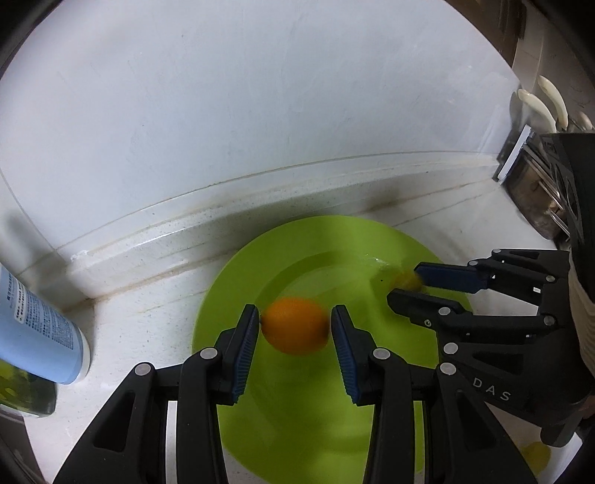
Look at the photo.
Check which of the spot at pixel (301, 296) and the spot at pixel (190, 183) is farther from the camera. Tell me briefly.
That's the spot at pixel (301, 296).
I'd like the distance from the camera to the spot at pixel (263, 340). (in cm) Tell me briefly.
About 14.7 cm from the camera.
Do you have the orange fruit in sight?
yes
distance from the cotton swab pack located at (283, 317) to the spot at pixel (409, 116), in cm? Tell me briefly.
I can't find the cotton swab pack in this picture.
